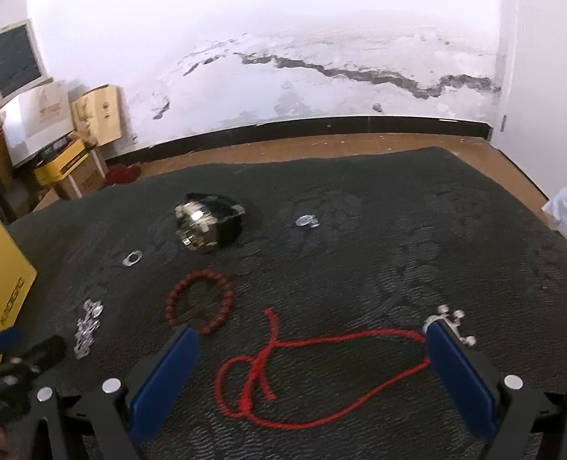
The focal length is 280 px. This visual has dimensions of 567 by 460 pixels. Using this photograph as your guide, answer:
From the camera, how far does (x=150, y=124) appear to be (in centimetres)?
145.4

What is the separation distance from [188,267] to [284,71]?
1333 millimetres

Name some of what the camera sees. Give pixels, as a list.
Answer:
- bracelet (199, 298)
- red cord necklace (312, 381)

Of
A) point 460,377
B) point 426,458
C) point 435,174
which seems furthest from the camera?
point 435,174

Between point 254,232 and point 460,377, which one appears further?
point 254,232

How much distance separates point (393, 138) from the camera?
1.391 meters

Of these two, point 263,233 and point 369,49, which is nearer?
point 263,233

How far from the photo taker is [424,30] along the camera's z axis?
102.9 centimetres

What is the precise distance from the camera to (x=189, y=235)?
25.6 centimetres

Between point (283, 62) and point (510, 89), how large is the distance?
125.7cm

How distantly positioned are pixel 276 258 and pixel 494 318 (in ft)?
0.635

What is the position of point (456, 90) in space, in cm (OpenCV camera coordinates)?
(95.5, -82.7, 121.6)

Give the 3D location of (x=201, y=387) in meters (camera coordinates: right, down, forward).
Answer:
(-0.060, 0.107, 0.165)

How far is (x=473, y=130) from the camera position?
4.414 feet

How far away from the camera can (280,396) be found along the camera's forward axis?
0.155 meters

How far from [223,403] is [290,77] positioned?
1.455 meters

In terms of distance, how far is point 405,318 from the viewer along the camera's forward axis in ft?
0.597

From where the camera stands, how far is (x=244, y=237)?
274 mm
